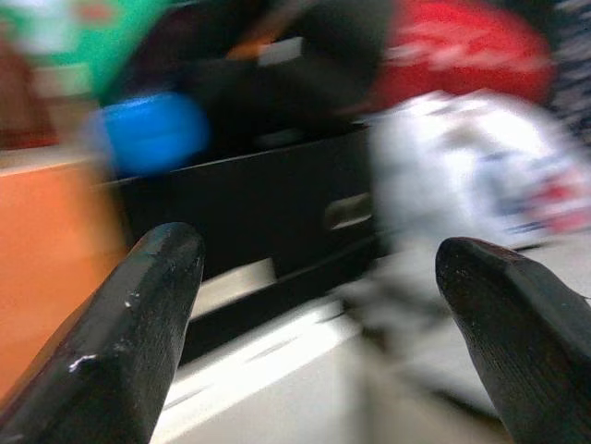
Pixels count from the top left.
What depth does the camera see pixel (525, 235) at?
Answer: About 0.362 m.
Along the optical axis, what's the offset from pixel (500, 390) to pixel (491, 194)?
Answer: About 0.275 m.
Is it the case that pixel (508, 147) lies farther from the camera than pixel (115, 125)? Yes or no?
Answer: Yes.
Estimate depth: pixel (385, 370).
Answer: About 0.279 m.
Now find how far pixel (415, 120) is from pixel (508, 147).
Answer: About 0.093 m.
Checking: how far is pixel (415, 120) from my camera right now?
Answer: About 0.393 m.
